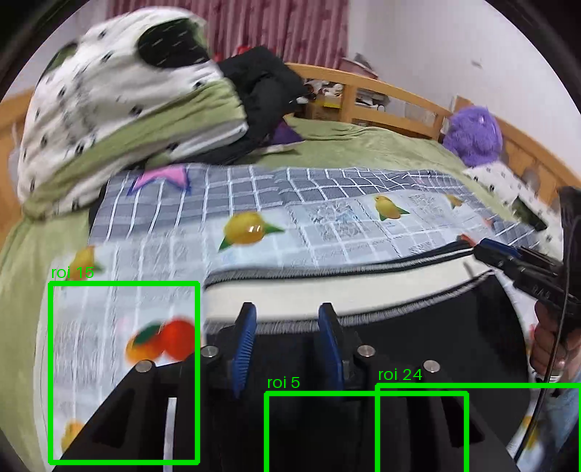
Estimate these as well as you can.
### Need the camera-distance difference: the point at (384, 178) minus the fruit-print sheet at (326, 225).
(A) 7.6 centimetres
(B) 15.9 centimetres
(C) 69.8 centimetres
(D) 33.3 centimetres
(B) 15.9 centimetres

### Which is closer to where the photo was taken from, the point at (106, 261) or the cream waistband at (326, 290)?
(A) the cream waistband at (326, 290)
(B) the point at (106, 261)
(A) the cream waistband at (326, 290)

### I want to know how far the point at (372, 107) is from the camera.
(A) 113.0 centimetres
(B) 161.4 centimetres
(B) 161.4 centimetres

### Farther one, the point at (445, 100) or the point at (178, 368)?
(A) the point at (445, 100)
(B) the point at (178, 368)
(A) the point at (445, 100)

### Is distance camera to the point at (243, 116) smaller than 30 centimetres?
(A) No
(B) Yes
(A) No

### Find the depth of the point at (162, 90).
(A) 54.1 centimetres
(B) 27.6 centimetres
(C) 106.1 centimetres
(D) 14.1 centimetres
(B) 27.6 centimetres

